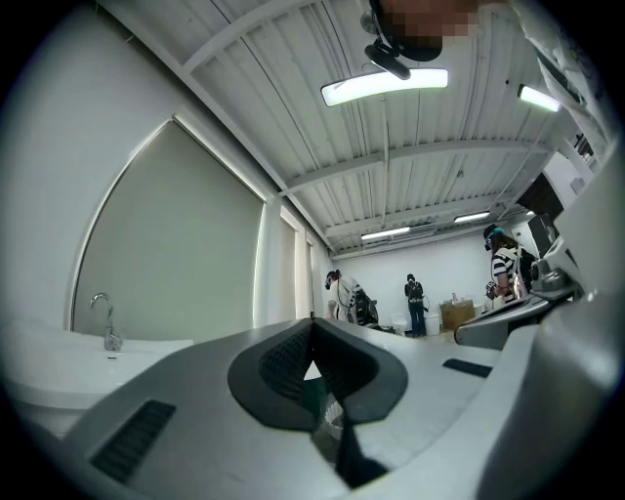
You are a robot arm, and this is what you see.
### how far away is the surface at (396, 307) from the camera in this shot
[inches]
Roughly 135.6 in

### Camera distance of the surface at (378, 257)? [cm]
Roughly 407.8 cm

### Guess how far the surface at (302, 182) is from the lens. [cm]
Roughly 204.6 cm

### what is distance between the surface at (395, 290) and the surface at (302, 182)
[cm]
Roughly 358.5 cm

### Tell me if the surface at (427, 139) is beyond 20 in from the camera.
Yep

